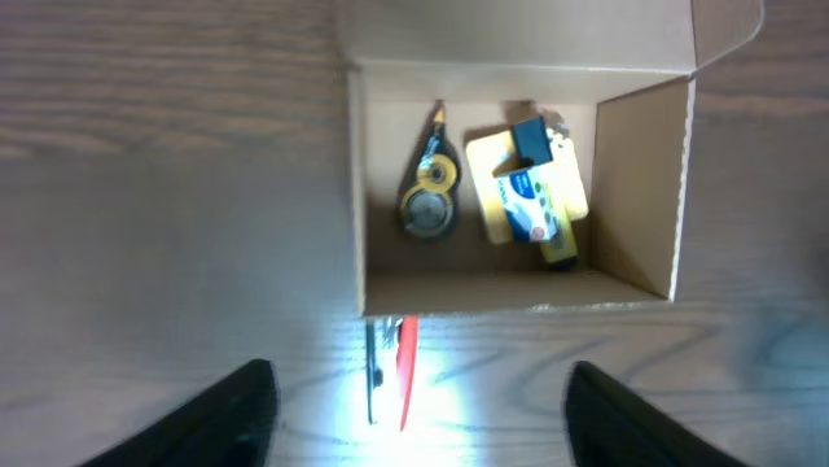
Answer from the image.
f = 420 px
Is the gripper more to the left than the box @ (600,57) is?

Yes.

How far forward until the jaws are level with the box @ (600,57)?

About 0.172 m.

